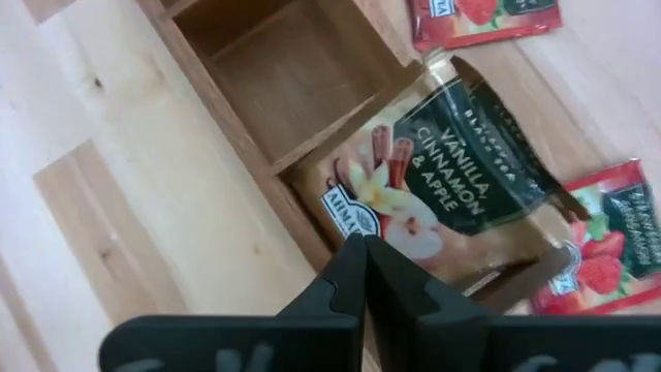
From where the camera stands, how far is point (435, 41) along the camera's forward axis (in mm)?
174

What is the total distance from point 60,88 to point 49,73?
1.1cm

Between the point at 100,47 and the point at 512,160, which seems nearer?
the point at 512,160

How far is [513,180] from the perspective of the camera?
0.09 metres

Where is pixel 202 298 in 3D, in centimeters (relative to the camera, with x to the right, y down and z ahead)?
(-6.7, 5.5, 17.0)

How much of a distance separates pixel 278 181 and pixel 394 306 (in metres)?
0.07

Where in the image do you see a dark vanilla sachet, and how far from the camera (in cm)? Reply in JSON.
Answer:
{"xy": [453, 169], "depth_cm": 9.8}

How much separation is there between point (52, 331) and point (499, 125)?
0.736ft

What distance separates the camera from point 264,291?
0.17 m

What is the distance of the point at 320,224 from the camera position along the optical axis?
0.12 metres

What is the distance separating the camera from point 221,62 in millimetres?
174

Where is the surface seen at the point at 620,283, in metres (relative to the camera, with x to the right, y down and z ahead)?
(0.137, 0.045, 0.160)

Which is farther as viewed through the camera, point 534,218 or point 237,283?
point 237,283

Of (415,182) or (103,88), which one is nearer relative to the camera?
(415,182)

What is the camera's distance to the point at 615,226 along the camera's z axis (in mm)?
162

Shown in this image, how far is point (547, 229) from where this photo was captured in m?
0.09

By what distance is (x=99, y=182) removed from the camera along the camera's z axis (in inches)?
6.98

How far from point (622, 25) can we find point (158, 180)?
0.26 metres
